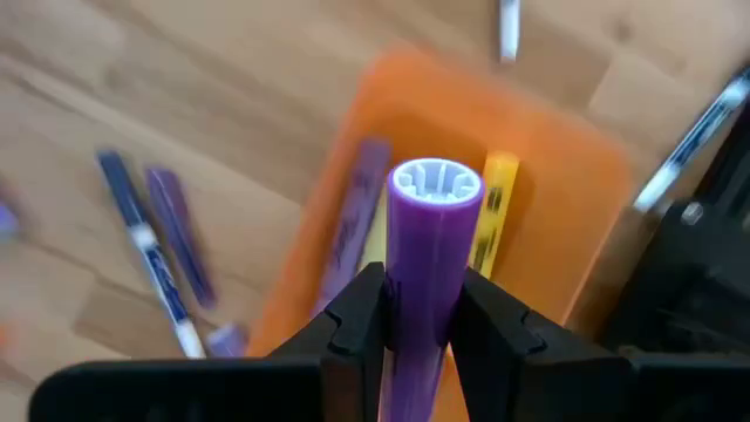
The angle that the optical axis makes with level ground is 84 degrees.
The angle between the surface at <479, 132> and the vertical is 90 degrees.
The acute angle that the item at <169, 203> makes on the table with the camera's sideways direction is 76 degrees.
